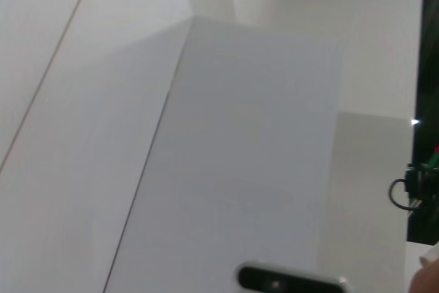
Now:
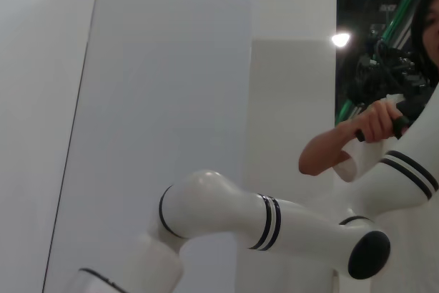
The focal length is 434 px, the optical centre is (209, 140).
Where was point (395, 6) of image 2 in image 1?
out of view
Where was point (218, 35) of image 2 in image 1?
[303, 96]
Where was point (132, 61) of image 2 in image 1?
[211, 113]
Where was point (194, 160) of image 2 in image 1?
[266, 226]
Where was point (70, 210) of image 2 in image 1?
[127, 262]
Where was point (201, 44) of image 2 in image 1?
[285, 104]
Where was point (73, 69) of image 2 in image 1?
[151, 115]
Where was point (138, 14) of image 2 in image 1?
[222, 68]
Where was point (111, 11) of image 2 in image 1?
[195, 63]
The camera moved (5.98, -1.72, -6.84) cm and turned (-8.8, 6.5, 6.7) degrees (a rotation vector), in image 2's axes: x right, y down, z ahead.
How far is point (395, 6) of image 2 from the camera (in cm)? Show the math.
Match in image 1: out of view, so can't triangulate
Depth: about 547.7 cm
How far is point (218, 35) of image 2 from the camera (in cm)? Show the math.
Match in image 1: (303, 96)
Lens distortion: small
Corrected for the turn = (303, 96) rotated by (8.8, -6.5, -6.7) degrees = (245, 20)
Shift in x = 245 - 218 = 27 px
Pixels from centre = 245 - 209 = 36 px
Depth = (focal length * move right - pixels from centre * move ahead) / shift = (434 * 5.98 - 36 * (-6.84)) / 27 = (2595.32 - (-246.24)) / 27 = 2841.56 / 27 = 105.2 cm
